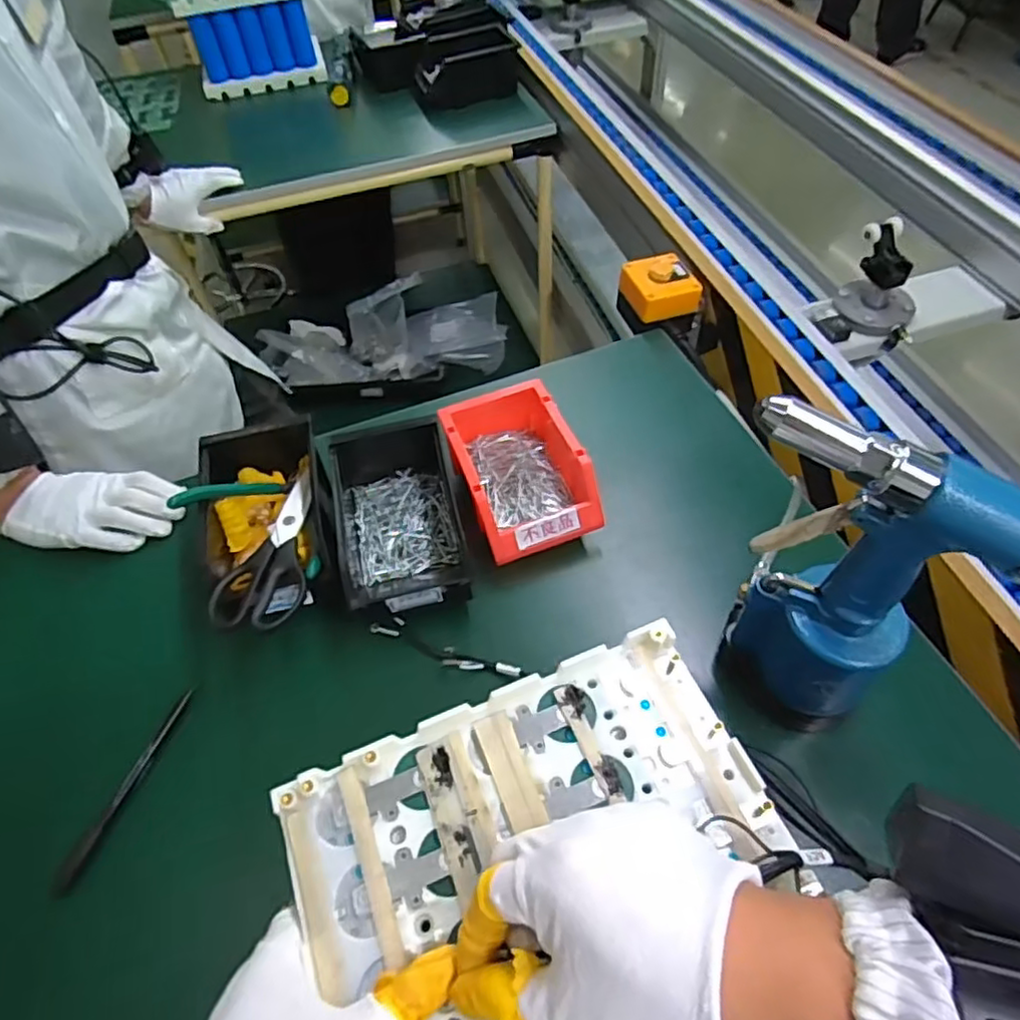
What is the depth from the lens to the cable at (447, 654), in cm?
54.7
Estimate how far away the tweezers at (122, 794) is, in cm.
49.5
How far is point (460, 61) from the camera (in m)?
1.25
